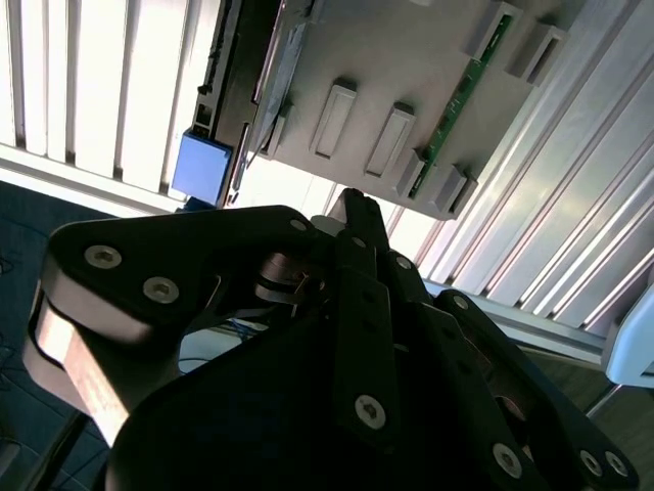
**Depth-wise, which is further back, pixel column 119, row 361 or pixel column 234, row 54?**
pixel column 234, row 54

**Could you estimate how far pixel column 608, row 82 is from the camera (cm)?**
roughly 29.0 cm

**Tell me the distance between the camera and pixel column 68, row 106. (in cm)**
roughly 31.4 cm

**Who's farther from the camera here, pixel column 180, row 53 or pixel column 509, row 283?**
pixel column 509, row 283

**Where along the depth axis is pixel column 577, row 441, counting from the camera (cm)?**
roughly 8.8 cm

**Judging from the image, how far is pixel column 180, row 53 from pixel column 509, row 283 (cm)?**
roughly 34.8 cm

